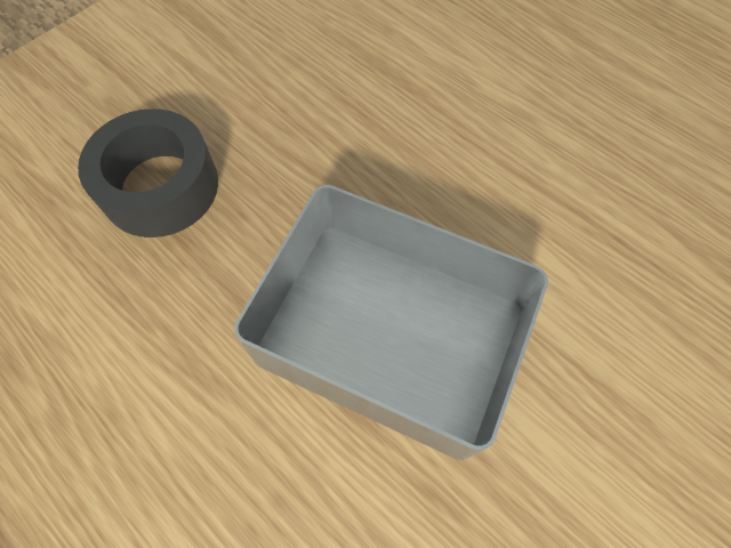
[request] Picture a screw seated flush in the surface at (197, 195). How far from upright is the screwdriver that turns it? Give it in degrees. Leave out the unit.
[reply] 90
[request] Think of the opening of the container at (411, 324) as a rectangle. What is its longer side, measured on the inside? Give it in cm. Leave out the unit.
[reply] 19.8
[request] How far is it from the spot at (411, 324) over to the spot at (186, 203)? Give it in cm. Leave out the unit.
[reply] 23.3
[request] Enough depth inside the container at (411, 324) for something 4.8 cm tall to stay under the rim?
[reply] Yep
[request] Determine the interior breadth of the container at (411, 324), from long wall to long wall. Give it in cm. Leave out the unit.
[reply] 14.6
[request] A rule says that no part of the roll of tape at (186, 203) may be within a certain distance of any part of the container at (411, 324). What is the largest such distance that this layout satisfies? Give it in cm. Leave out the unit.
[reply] 11.1
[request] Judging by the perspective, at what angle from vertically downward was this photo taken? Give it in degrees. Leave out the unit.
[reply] 25
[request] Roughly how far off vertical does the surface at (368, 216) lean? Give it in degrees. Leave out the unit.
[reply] 0
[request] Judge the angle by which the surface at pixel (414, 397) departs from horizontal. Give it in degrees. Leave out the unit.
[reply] 0
